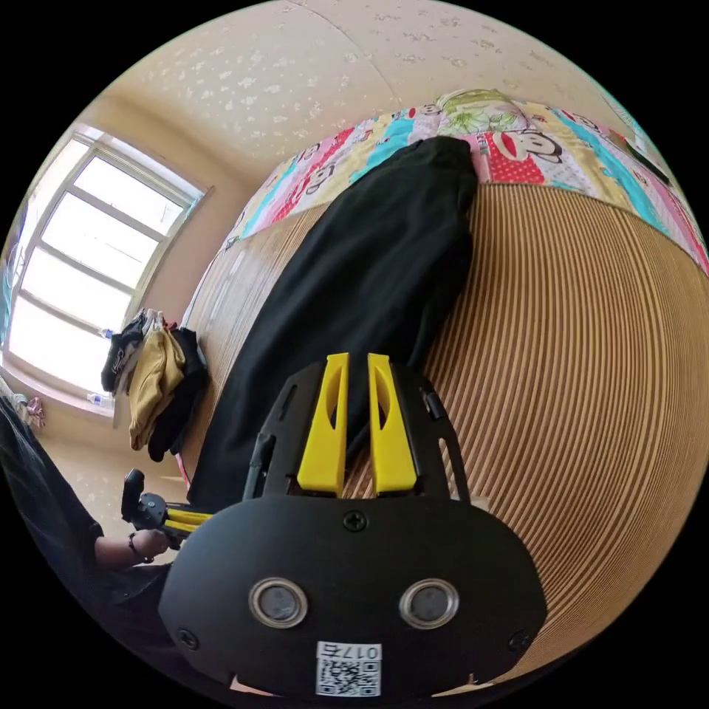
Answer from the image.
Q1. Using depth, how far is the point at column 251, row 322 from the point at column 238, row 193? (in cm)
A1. about 165.1 cm

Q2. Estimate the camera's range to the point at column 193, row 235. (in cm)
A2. about 109.5 cm

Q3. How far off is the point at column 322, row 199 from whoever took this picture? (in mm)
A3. about 460 mm

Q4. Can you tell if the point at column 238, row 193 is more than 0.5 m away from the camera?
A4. yes

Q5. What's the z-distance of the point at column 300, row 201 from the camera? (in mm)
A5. about 538 mm

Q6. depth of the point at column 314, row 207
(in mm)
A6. about 460 mm

